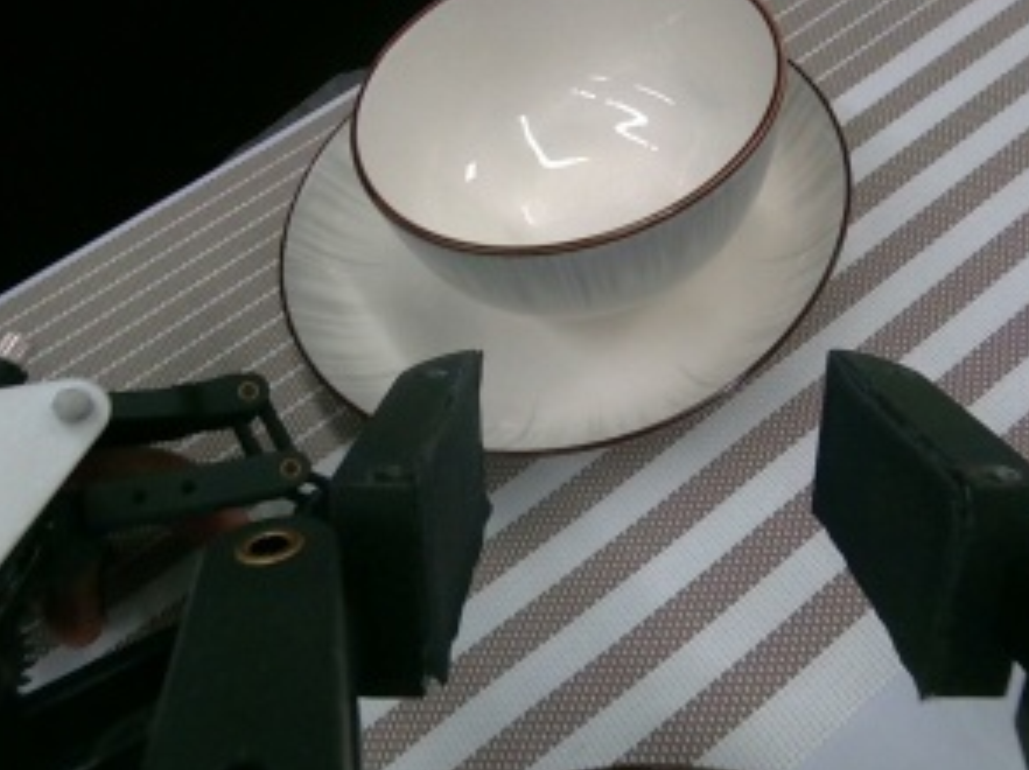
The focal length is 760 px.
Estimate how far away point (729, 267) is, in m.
0.239
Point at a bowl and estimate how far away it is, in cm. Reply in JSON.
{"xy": [568, 106], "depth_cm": 23.8}
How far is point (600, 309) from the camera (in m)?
0.198
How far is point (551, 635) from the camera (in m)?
0.201
